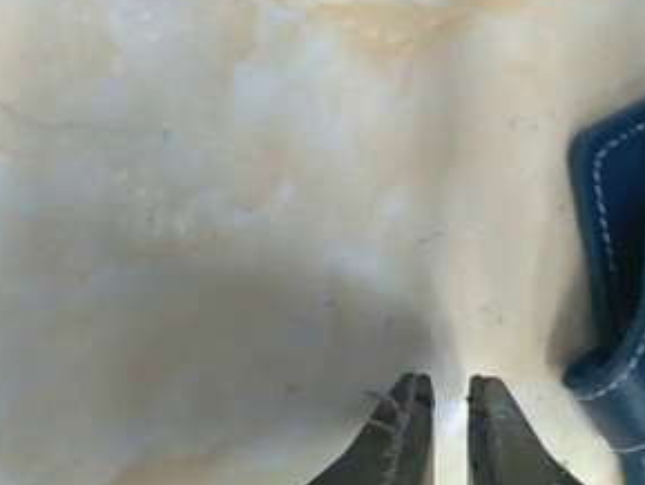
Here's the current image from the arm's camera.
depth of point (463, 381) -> Approx. 157 millimeters
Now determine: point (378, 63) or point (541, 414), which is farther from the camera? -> Point (541, 414)
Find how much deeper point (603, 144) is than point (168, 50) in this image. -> Approx. 39 millimeters
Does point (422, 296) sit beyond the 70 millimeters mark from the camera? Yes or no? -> Yes
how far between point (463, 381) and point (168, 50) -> Approx. 72 millimeters
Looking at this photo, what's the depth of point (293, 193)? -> Approx. 132 millimeters
